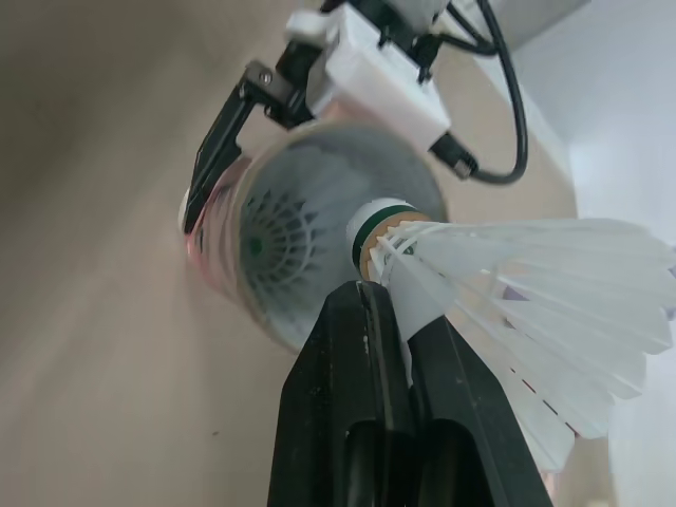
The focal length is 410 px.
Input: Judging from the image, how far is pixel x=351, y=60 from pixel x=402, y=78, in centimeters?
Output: 1.8 cm
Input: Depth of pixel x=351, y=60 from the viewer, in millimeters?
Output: 121 mm
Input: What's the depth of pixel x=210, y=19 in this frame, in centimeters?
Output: 28.5 cm
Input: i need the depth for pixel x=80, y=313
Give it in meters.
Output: 0.184 m
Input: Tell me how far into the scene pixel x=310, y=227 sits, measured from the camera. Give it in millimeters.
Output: 139 mm
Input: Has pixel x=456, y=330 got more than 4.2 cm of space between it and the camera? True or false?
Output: true
